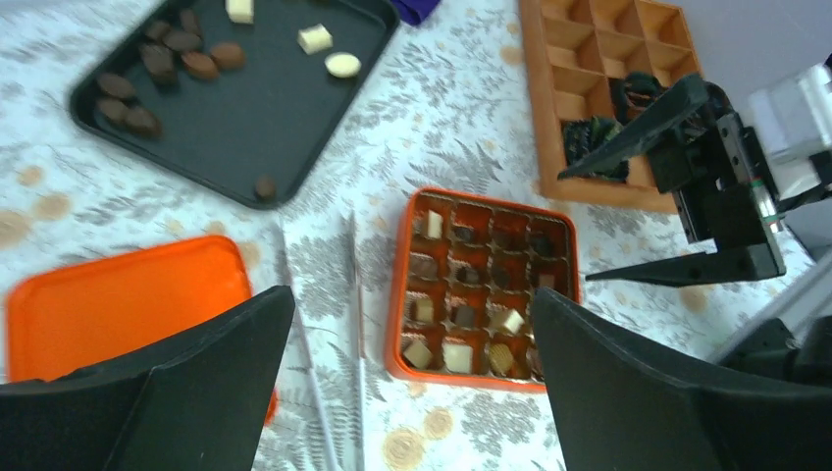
Would a gripper starting at the right edge of the image have less or more risk of hitting the lid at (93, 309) than one at the left edge?
Answer:
less
Which direction of camera yaw, right or left, would bring the lid closer to the middle of the image?
Answer:
left
